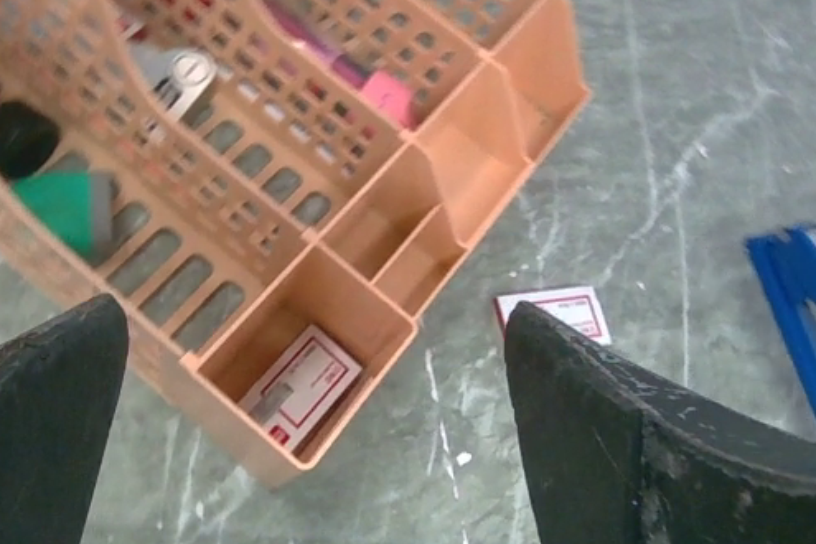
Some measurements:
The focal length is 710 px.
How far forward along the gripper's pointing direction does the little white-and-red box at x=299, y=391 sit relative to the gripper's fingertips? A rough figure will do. 9 cm
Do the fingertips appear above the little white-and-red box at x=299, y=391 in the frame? yes
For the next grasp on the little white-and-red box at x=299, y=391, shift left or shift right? left
